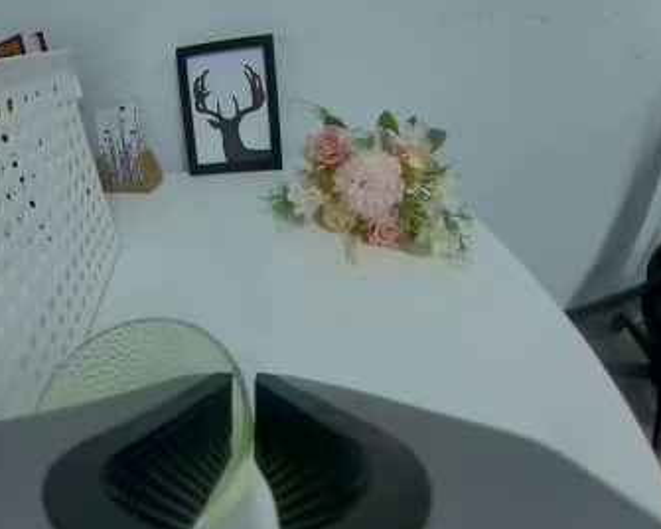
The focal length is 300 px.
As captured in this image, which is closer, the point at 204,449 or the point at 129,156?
the point at 204,449

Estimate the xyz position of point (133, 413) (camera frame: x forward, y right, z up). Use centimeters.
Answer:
(6.7, -5.0, -4.3)

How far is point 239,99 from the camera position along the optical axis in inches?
15.08

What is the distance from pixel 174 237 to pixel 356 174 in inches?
8.09

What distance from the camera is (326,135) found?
0.28 m

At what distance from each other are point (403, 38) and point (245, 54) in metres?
0.25

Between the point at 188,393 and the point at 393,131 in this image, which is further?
the point at 393,131

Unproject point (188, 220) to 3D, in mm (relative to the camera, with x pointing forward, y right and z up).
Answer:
(327, -169, 52)

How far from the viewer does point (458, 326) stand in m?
0.24

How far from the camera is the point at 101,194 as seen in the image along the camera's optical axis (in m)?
0.23

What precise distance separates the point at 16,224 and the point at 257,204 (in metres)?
0.27

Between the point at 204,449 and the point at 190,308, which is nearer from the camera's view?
the point at 204,449

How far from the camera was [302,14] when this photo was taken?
1.166 ft

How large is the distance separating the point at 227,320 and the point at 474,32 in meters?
0.58

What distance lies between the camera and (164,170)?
17.14 inches

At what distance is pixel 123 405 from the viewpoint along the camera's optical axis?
70 mm

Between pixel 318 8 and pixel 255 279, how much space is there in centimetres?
40.4

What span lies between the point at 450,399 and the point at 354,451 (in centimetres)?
14.8

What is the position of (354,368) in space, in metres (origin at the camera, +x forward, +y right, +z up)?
(0.204, 0.017, -0.069)

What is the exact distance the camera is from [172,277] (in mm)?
252

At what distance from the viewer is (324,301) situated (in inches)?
9.78
